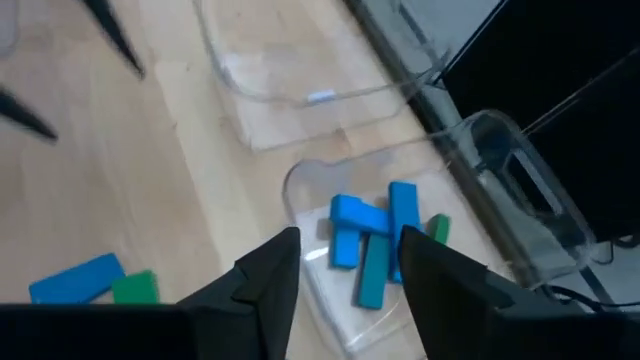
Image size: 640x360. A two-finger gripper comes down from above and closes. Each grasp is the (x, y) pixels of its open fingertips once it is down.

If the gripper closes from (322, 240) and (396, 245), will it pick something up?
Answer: Yes

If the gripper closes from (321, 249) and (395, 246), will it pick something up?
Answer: Yes

